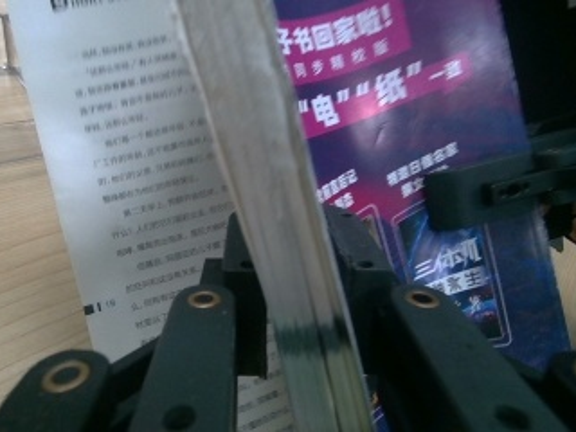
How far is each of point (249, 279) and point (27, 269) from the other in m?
0.154

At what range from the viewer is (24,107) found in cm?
26.0

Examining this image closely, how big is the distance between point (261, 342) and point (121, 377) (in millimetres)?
28

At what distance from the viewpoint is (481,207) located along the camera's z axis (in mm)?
164

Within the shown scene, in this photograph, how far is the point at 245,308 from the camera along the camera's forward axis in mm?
79

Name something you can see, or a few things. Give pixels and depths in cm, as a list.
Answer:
- magazine (407, 135): 16.3 cm

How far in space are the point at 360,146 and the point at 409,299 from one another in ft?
0.307

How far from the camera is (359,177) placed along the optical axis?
157 millimetres

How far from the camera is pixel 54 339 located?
0.159 metres

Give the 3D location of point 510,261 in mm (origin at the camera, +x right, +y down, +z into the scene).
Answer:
(94, 20, 176)

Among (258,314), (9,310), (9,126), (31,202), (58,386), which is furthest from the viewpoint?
(9,126)

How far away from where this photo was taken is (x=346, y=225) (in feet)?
0.317

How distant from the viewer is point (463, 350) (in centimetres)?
6.1

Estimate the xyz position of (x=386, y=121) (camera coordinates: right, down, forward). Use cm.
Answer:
(3.9, -3.8, 16.0)

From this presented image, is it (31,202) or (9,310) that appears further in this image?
(31,202)

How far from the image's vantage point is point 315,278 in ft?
0.218

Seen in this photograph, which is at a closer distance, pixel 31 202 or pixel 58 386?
pixel 58 386

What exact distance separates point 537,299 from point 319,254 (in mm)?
155
